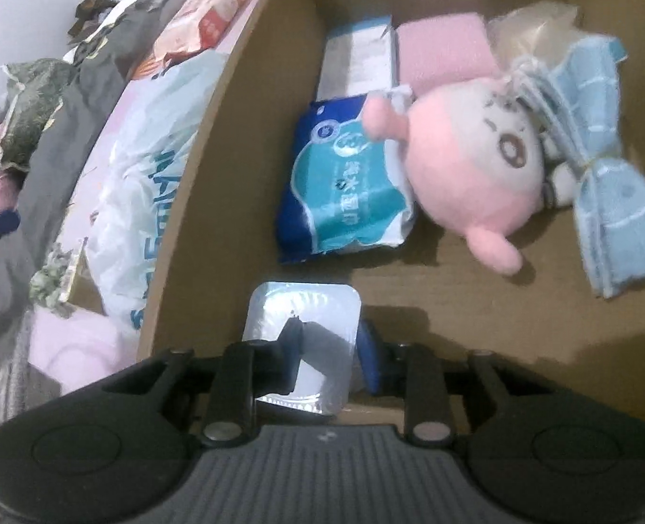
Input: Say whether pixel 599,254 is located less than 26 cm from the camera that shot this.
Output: Yes
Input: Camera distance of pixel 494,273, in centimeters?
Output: About 20.8 cm from the camera.
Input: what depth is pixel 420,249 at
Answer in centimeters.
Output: 23.4 cm or so.
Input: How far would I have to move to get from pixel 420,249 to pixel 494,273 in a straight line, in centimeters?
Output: I get 5.3 cm.
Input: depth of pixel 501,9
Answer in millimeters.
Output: The camera is 256 mm from pixel 501,9.
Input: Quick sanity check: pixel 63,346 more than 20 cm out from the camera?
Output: Yes
